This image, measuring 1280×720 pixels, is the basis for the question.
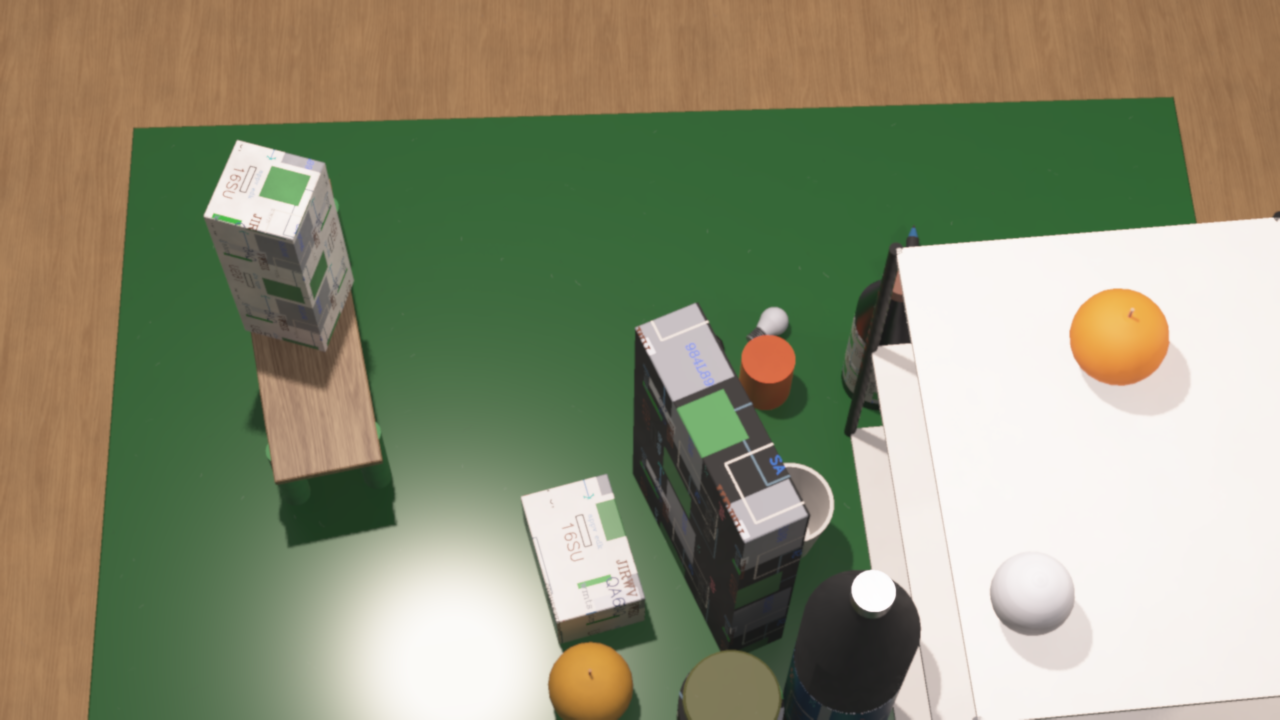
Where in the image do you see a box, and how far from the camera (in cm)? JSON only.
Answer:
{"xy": [715, 481], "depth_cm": 149.6}

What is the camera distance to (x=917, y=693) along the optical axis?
172.0 cm

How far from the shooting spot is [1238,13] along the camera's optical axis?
277.5 centimetres

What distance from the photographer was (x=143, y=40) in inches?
107.79

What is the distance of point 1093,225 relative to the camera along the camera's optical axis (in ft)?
6.31

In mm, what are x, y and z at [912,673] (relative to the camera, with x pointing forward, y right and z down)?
(1727, 230, 265)

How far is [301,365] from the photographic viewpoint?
174.7cm

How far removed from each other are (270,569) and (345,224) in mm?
345

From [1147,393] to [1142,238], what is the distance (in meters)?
0.13

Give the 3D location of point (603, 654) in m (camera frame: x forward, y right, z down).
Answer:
(1.675, -0.030, 0.241)

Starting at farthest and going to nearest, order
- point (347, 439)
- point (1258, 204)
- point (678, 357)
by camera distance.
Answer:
point (1258, 204) → point (347, 439) → point (678, 357)

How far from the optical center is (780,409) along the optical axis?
72.37 inches

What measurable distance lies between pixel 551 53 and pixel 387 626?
1180mm

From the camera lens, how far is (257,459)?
181.2 centimetres

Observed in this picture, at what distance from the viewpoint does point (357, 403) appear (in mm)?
1732

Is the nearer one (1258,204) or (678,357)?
(678,357)

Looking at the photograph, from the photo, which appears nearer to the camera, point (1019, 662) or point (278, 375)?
point (1019, 662)

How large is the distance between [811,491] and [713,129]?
0.41m
